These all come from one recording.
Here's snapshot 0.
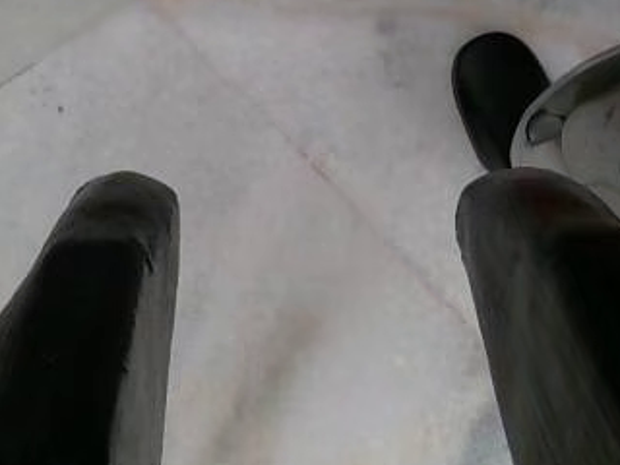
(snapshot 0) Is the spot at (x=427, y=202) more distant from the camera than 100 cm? No.
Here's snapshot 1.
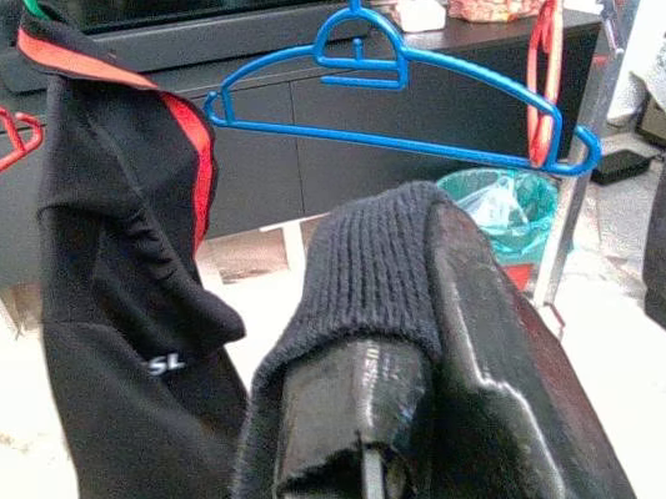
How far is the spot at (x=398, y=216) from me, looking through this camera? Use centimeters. About 8.0 cm.
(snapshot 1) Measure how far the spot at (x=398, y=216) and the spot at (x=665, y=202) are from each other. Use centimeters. About 104.8 cm.
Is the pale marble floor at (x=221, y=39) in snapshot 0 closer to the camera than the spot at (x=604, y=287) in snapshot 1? Yes.
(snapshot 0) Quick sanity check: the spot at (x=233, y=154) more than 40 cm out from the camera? Yes.
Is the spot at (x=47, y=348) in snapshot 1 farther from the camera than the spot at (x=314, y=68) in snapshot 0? No.
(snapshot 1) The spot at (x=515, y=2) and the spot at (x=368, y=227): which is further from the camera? The spot at (x=515, y=2).
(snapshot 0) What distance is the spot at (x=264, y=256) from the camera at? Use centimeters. About 66.3 cm.
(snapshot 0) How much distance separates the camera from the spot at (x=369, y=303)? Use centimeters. About 66.0 cm.
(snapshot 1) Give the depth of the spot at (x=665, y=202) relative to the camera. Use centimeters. About 93.9 cm.
